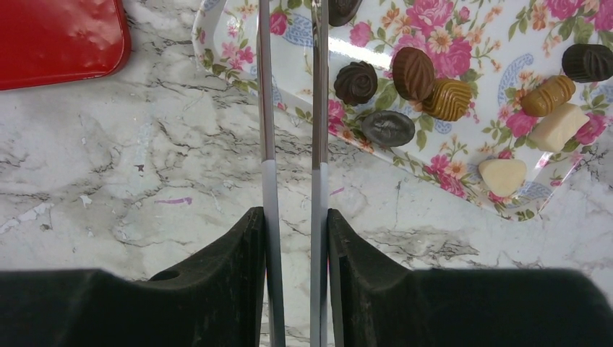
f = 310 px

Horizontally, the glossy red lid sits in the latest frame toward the left.
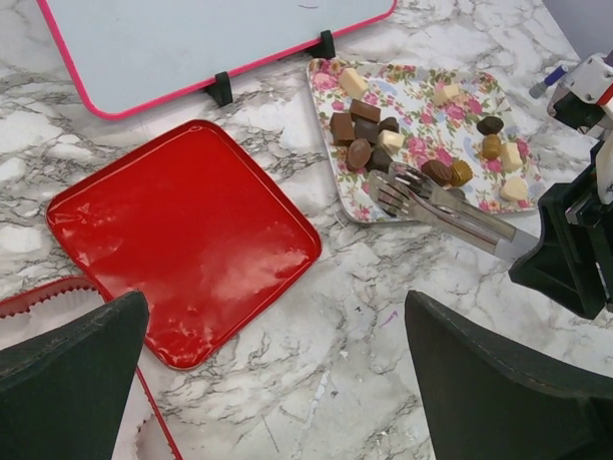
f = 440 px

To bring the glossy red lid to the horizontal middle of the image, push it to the right.
